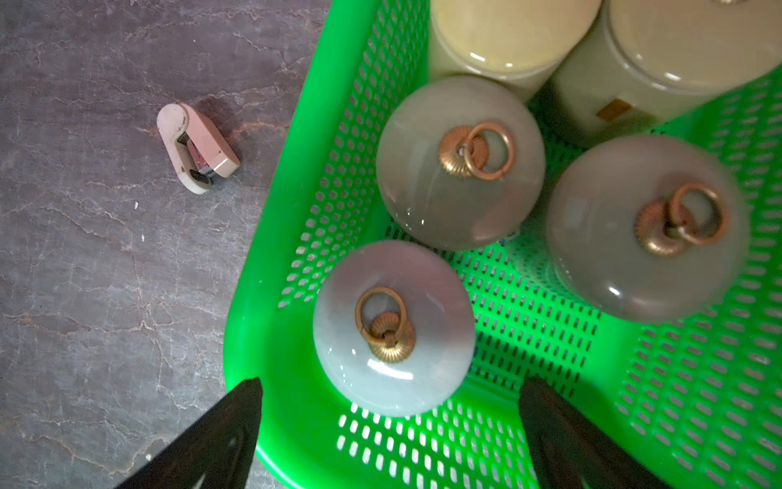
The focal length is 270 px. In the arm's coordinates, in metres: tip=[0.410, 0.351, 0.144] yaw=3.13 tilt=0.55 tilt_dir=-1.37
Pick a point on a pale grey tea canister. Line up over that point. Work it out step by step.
Pale grey tea canister: pixel (393, 330)
Where the gripper would land: (396, 361)
Offset right in the image ≈ -0.001 m
Offset up in the image ≈ 0.014 m
Image right, in the arm's axes = (cos(yaw), sin(yaw)) = (cos(3.13), sin(3.13)) = (-1.000, 0.012)
Image up, in the arm's axes = (-sin(yaw), cos(yaw)) = (-0.012, -1.000)
Move = offset right × image right + offset up × image up = -0.001 × (-1.000, 0.012) + 0.014 × (-0.012, -1.000) = (0.001, -0.014) m
New position = tip + move = (0.410, 0.351) + (0.001, -0.014) = (0.411, 0.337) m
Length of the move = √(0.001² + (-0.014)²) = 0.014 m
Lined up before the move (within 0.02 m)? 0.014 < 0.02, so yes
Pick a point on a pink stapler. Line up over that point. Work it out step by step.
Pink stapler: pixel (196, 148)
Where the gripper would land: (396, 361)
Offset right in the image ≈ -0.176 m
Offset up in the image ≈ 0.130 m
Image right, in the arm's axes = (cos(yaw), sin(yaw)) = (cos(3.13), sin(3.13)) = (-1.000, 0.012)
Image up, in the arm's axes = (-sin(yaw), cos(yaw)) = (-0.012, -1.000)
Move = offset right × image right + offset up × image up = -0.176 × (-1.000, 0.012) + 0.130 × (-0.012, -1.000) = (0.174, -0.132) m
New position = tip + move = (0.410, 0.351) + (0.174, -0.132) = (0.584, 0.219) m
Length of the move = √(0.174² + (-0.132)²) = 0.218 m
Lined up before the move (within 0.02 m)? 0.218 ≥ 0.02, so no
